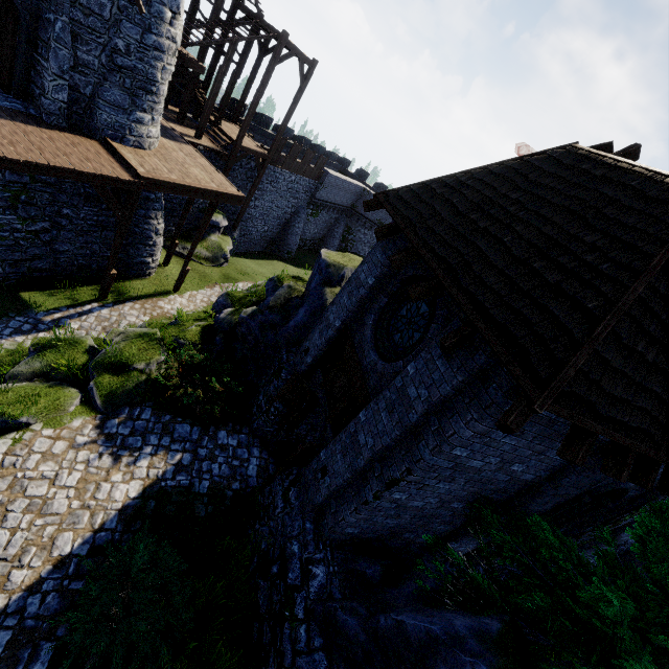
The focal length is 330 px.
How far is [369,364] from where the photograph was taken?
759 centimetres

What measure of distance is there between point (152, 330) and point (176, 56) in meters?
11.5

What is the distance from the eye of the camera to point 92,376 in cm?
932

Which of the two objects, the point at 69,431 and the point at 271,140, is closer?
the point at 69,431

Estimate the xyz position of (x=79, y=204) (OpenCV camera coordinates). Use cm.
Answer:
(-984, -503, 1294)

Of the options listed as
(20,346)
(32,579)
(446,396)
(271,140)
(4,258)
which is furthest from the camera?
(271,140)

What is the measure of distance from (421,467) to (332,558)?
301 centimetres

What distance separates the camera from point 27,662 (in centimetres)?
523

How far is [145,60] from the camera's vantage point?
11.5m

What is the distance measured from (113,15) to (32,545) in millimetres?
14441

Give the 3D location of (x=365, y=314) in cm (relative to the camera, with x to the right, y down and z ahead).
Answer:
(79, -52, 857)

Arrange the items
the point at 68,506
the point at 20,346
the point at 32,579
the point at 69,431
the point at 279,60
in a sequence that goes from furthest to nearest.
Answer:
the point at 279,60, the point at 20,346, the point at 69,431, the point at 68,506, the point at 32,579

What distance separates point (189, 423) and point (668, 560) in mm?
9878

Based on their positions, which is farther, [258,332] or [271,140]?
[271,140]

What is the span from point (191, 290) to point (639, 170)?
1841cm

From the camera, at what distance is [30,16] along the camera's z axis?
973 centimetres

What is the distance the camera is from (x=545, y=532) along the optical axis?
515 centimetres

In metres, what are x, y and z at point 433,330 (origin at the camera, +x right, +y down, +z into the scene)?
(1.85, -0.07, 6.26)

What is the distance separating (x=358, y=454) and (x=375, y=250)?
501cm

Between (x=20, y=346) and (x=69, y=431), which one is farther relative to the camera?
(x=20, y=346)

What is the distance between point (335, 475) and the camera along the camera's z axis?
22.3 ft

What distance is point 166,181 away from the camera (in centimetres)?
1238

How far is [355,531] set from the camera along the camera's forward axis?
677cm
